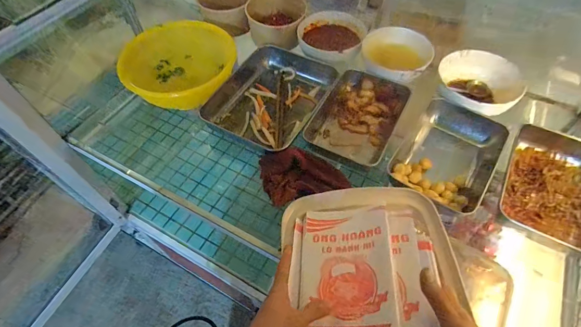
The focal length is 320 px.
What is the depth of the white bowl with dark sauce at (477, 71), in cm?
64.9
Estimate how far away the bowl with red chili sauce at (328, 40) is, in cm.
75.2
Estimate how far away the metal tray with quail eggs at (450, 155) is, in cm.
58.4
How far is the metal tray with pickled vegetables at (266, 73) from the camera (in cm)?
68.1
